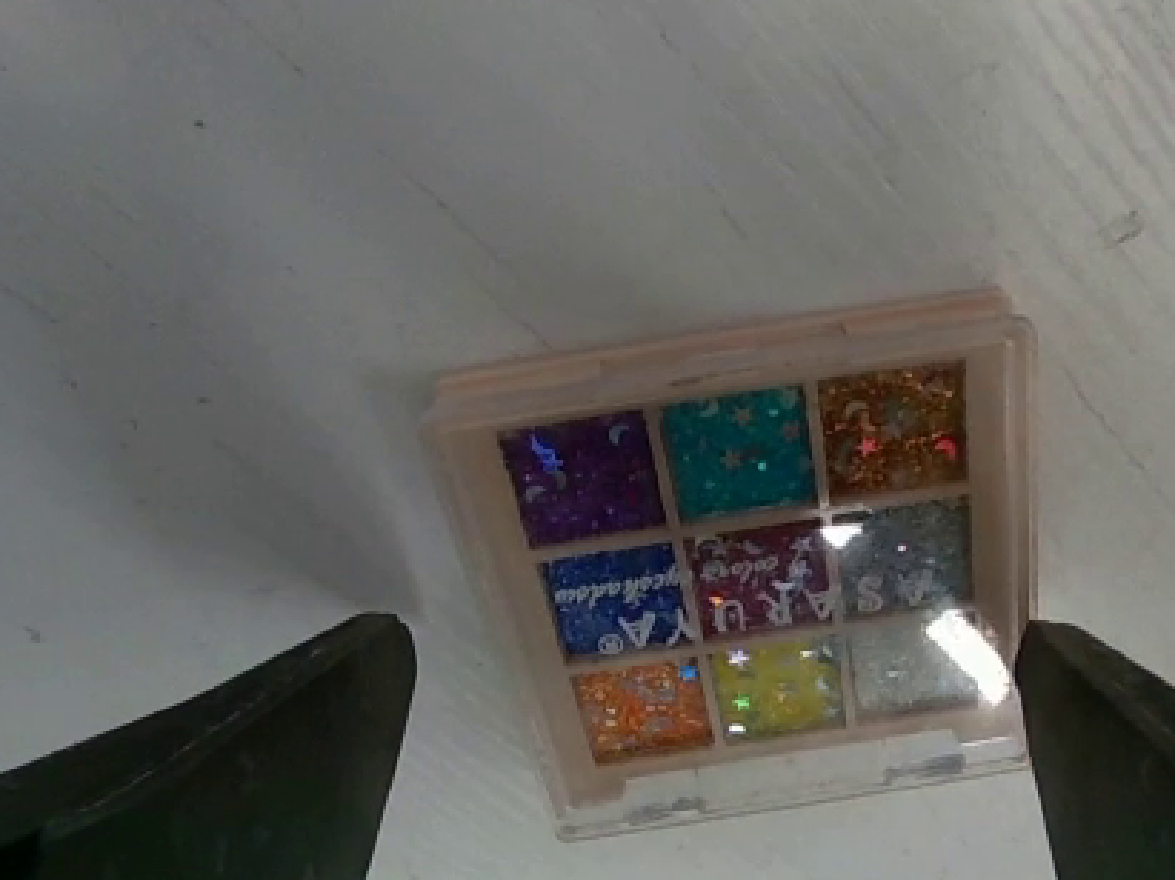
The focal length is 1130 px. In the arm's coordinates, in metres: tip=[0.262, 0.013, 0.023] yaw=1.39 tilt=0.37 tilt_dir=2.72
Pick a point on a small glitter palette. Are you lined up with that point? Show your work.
Small glitter palette: at (747, 558)
Where the gripper would land: (708, 622)
Error right in the image ~ 0.005 m
Error up in the image ~ 0.010 m
Image right, in the arm's axes = (cos(yaw), sin(yaw)) = (cos(1.39), sin(1.39)) = (0.180, 0.984)
Image up, in the arm's axes = (-sin(yaw), cos(yaw)) = (-0.984, 0.180)
Move = error right * image right + error up * image up = 0.005 * (0.180, 0.984) + 0.010 * (-0.984, 0.180) = (-0.009, 0.007) m
Goal = tip + move = (0.262, 0.013) + (-0.009, 0.007) = (0.253, 0.020) m
Distance to move = sqrt((-0.009)**2 + 0.007**2) = 0.011 m
Lined up (within 0.02 m)? 0.011 < 0.02, so yes
